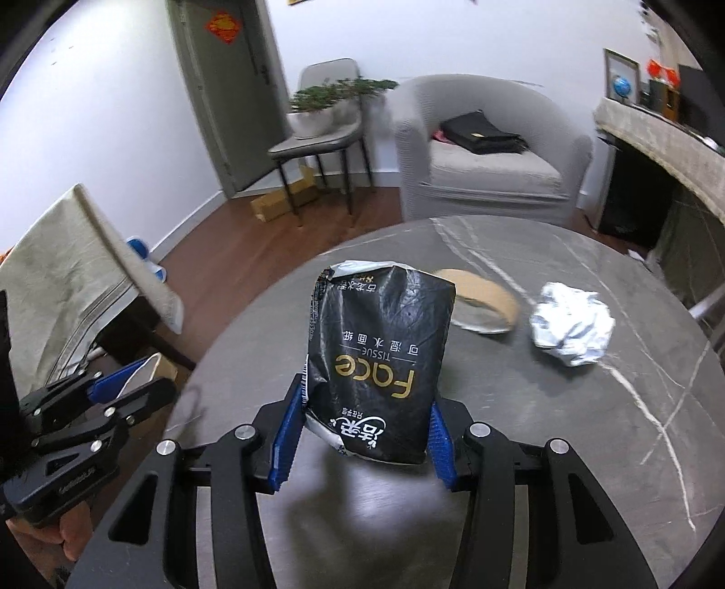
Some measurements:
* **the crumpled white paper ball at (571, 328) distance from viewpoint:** 11.9 centimeters
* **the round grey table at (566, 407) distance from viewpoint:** 12.1 centimeters
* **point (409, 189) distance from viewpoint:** 87.2 centimeters
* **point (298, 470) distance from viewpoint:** 12.8 centimeters
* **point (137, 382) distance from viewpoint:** 14.7 centimeters
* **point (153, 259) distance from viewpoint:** 149.9 centimeters
